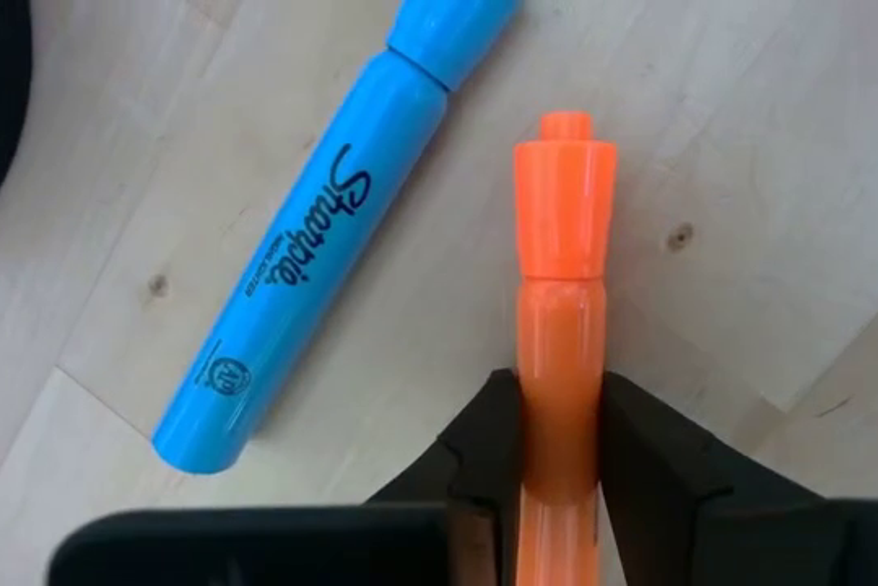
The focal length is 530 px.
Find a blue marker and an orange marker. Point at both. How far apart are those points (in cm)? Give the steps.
Blue marker: pixel (322, 230), depth ≈ 8.6 cm
Orange marker: pixel (563, 214), depth ≈ 8.0 cm
Offset in the image plane ≈ 3.9 cm
Depth offset = 8.6 - 8.0 = 0.6 cm
Total distance = sqrt(offset in the image plane^2 + depth offset^2) = sqrt(3.9^2 + 0.6^2) = 3.9 cm
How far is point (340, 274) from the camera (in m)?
0.091
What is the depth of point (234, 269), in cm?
9.7
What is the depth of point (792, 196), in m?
0.086
